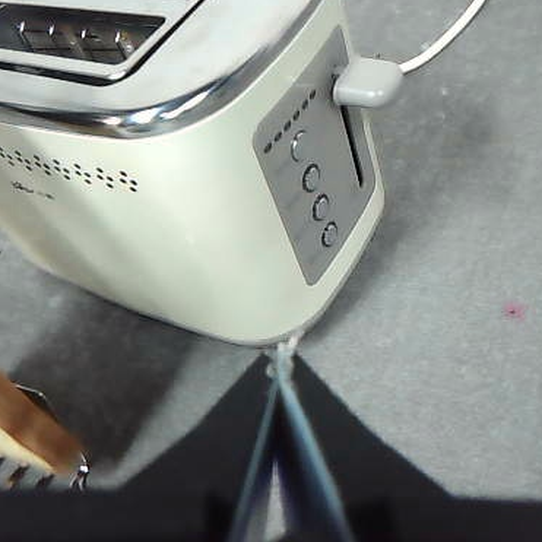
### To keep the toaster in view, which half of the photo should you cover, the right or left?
right

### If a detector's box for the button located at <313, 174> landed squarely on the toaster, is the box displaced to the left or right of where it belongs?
left

